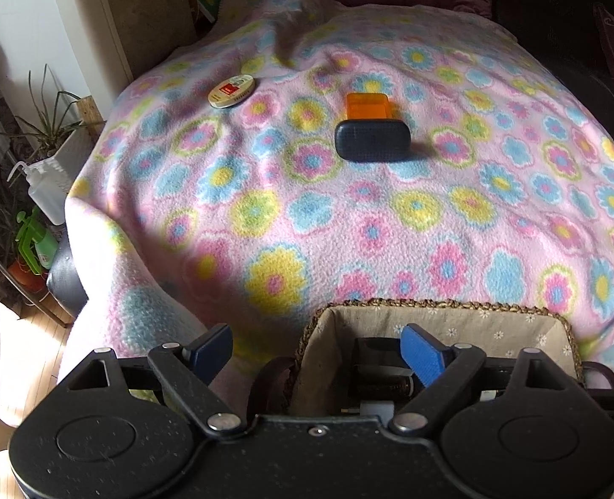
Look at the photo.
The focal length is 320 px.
distance from the surface at (387, 494) to the surface at (226, 278) is roughly 24.9 centimetres
Between the surface at (397, 27) and the surface at (387, 494), the object deeper in the scene is the surface at (397, 27).
The distance separating the surface at (328, 362) and the surface at (306, 251) is roughly 9.5 centimetres.
The Euclidean distance from the surface at (286, 58) to the surface at (330, 241) measures 40.3 centimetres.
Of the surface at (286, 58) and the surface at (330, 241), the more distant from the viewpoint is the surface at (286, 58).
In this image, the depth of the surface at (306, 251) is roughly 27.1 centimetres.
